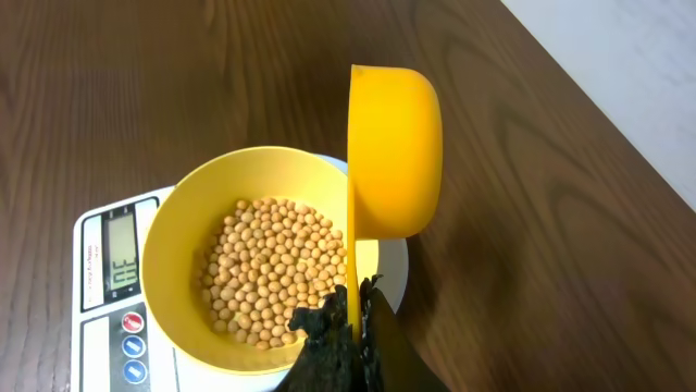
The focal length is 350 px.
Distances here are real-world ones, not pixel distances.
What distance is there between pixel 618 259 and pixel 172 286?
326 millimetres

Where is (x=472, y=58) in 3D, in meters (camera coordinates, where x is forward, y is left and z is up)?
(0.385, -0.140, 0.149)

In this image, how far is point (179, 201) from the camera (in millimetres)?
194

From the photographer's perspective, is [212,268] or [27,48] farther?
[27,48]

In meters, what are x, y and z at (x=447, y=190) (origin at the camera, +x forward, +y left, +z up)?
(0.302, -0.088, 0.003)

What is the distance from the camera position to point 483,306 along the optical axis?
25.6cm

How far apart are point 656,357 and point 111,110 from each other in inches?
18.75

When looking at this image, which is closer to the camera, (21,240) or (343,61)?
(21,240)

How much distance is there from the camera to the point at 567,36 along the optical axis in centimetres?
37.5

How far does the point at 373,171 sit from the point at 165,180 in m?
0.24

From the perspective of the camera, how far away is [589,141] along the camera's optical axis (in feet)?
1.12

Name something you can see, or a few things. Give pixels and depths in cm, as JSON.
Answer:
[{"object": "scoop", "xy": [394, 152], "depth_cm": 10.2}]

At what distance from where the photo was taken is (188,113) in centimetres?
32.1

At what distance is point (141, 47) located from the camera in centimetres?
35.8

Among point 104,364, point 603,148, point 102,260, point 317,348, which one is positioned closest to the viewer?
point 317,348

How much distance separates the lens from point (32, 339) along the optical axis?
0.23 metres

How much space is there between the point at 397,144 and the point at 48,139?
332mm

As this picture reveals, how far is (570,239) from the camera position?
288 mm
